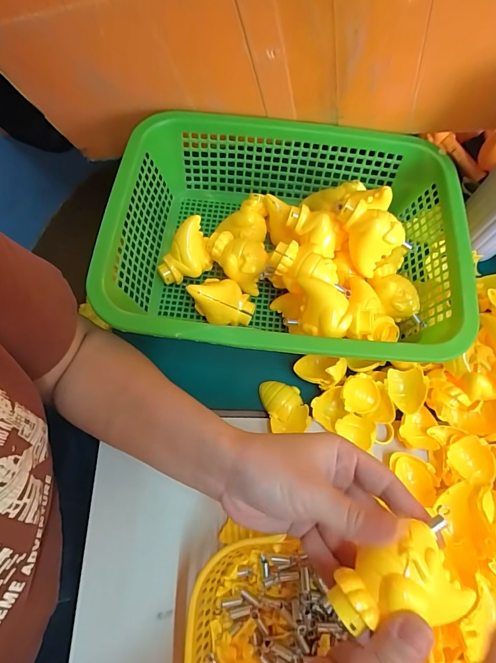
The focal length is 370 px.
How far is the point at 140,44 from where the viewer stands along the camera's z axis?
0.34 metres

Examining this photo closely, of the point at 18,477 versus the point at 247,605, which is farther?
the point at 247,605

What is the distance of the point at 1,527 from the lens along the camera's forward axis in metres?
0.25

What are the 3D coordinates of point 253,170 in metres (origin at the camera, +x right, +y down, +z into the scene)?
(0.007, -0.195, 0.449)

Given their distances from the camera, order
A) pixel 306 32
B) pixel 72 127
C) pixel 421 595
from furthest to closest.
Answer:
pixel 72 127, pixel 306 32, pixel 421 595

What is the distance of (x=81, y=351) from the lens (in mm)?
320

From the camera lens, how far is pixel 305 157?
0.43 meters

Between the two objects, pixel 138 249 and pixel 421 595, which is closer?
pixel 421 595

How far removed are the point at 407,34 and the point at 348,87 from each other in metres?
0.07

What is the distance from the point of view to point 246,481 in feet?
0.75

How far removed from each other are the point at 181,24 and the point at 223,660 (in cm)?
51.6

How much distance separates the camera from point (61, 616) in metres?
0.34

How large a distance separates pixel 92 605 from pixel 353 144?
1.713 feet

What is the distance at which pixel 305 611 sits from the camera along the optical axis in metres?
0.28

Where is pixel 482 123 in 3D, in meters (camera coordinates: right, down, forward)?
(0.241, -0.214, 0.382)

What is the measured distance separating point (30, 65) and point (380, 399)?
0.50 metres

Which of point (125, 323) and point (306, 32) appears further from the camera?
point (306, 32)

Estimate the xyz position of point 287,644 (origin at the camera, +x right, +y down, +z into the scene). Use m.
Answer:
(0.029, 0.235, 0.282)

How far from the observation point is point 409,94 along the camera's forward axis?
0.36m

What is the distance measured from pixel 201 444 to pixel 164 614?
0.18 metres

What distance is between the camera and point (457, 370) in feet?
1.16

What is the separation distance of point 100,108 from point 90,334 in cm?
26.6

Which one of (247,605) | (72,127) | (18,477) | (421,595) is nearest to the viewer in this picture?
(421,595)
